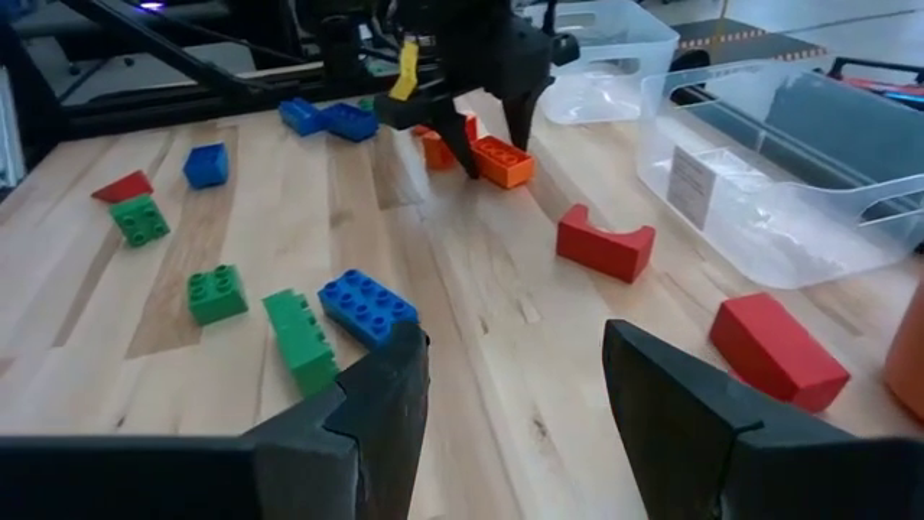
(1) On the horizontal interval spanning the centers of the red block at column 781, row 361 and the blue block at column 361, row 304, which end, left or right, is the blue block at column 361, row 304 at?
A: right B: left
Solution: B
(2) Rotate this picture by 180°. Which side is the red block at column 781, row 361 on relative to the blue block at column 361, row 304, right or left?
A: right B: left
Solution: B
